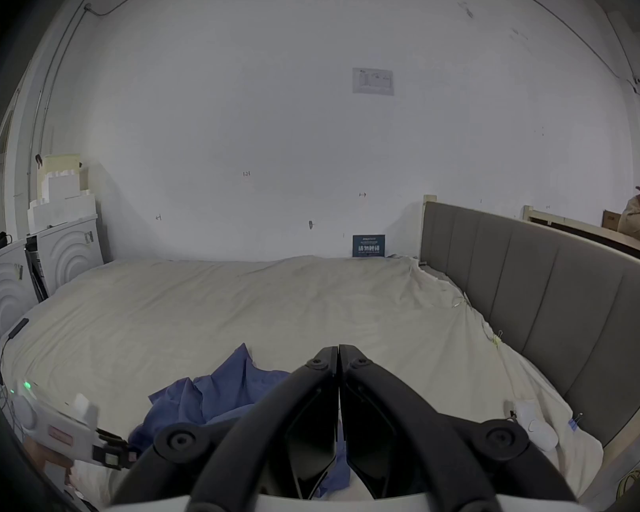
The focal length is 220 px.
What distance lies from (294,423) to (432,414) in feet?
0.139

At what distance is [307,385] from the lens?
0.237 ft

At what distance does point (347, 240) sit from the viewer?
119.6cm

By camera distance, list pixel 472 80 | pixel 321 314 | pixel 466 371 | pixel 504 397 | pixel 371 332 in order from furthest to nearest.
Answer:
pixel 472 80 → pixel 321 314 → pixel 371 332 → pixel 466 371 → pixel 504 397

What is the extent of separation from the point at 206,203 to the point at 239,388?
106.8 cm

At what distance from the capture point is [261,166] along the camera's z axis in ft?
3.599

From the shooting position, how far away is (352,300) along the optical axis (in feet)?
2.333

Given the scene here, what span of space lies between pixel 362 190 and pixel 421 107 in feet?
1.925

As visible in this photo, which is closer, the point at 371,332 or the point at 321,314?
the point at 371,332

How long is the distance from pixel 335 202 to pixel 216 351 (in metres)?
0.891

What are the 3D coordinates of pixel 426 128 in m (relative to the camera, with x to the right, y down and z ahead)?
(0.560, -0.696, 0.991)

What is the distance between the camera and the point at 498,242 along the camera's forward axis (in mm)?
470

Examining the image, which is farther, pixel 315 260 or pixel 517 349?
pixel 315 260

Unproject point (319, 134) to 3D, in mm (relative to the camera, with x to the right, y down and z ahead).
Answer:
(-12, -616, 1038)

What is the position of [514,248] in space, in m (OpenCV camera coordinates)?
(0.469, -0.015, 0.406)

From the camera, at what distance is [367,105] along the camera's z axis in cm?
97.7

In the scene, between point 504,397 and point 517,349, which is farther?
point 517,349

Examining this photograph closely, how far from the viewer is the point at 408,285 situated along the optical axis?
770mm

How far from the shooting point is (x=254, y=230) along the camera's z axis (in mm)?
1196

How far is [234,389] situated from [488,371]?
527 mm

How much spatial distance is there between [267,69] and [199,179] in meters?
0.720

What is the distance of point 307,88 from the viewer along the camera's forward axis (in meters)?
0.961

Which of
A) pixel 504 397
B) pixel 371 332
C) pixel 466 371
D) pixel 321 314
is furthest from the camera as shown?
pixel 321 314
